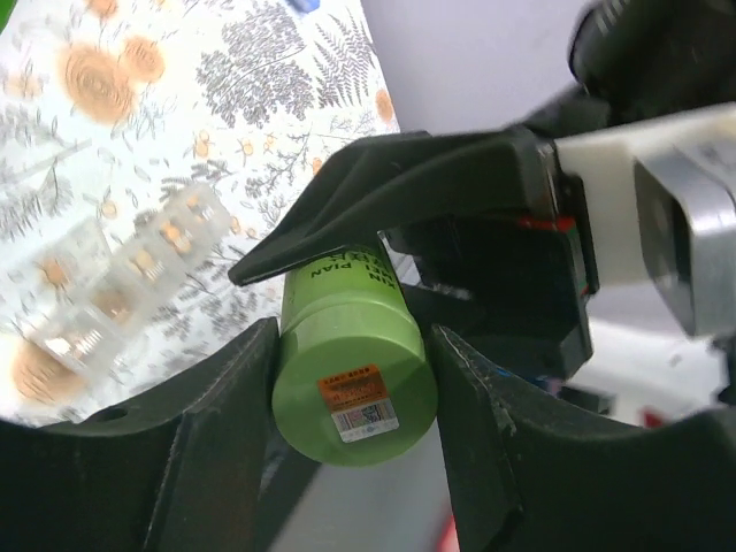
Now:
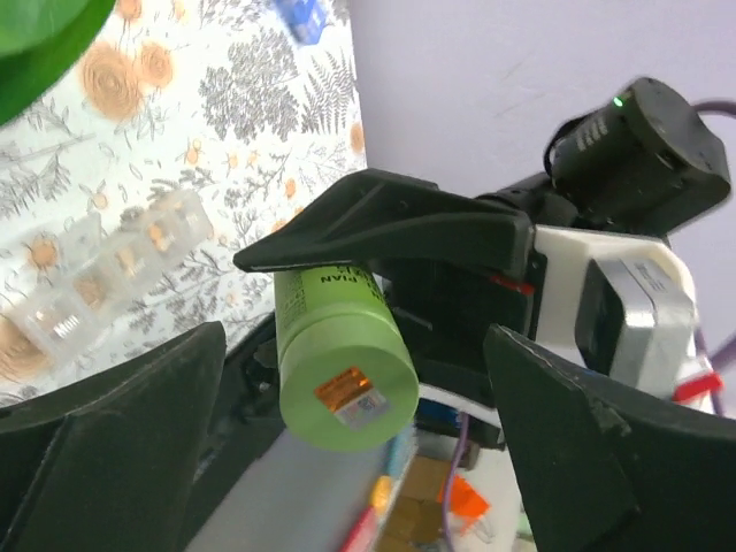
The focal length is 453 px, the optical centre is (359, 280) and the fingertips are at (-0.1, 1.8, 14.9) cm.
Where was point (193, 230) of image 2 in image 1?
[214, 226]
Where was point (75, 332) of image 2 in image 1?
[101, 348]
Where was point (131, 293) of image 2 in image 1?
[156, 300]
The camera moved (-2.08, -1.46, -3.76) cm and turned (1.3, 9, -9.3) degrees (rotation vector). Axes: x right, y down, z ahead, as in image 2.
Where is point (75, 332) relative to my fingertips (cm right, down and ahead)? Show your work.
Match in image 1: (101, 348)
Lens distortion: small
With the camera's turn undone = (101, 348) rotated by (-1.3, -9, 9.3) degrees = (-14, 313)
Disparity in x = -14 − 75 = -89 px
Pixels from centre = -14 − 359 = -373 px
Depth = (focal length × move right − pixels from centre × move ahead) / disparity = (453 × (-2.08) − (-373) × (-3.76)) / (-89) = (-942.24 − 1402.48) / (-89) = -2344.72 / (-89) = 26.3 cm
Right of the camera ≈ -16.7 cm
Down from the camera ≈ 3.1 cm
Offset = (right, down, depth) − fingertips = (-16.7, 3.1, 26.3) − (-0.1, 1.8, 14.9) = (-16.6, 1.3, 11.4) cm
Between the fingers? no
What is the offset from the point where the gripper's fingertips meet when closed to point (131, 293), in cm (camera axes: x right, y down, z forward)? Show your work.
Match in image 1: (156, 300)
Lens distortion: small
With the camera's turn undone = (156, 300) rotated by (-1.3, -9, 9.3) degrees = (62, 270)
Disparity in x = 62 − 131 = -69 px
Pixels from centre = 62 − 359 = -297 px
Depth = (focal length × move right − pixels from centre × move ahead) / disparity = (453 × (-2.08) − (-297) × (-3.76)) / (-69) = (-942.24 − 1116.72) / (-69) = -2058.96 / (-69) = 29.8 cm
Right of the camera ≈ -15.1 cm
Down from the camera ≈ 0.9 cm
Offset = (right, down, depth) − fingertips = (-15.1, 0.9, 29.8) − (-0.1, 1.8, 14.9) = (-15.0, -0.9, 14.9) cm
Between the fingers? no
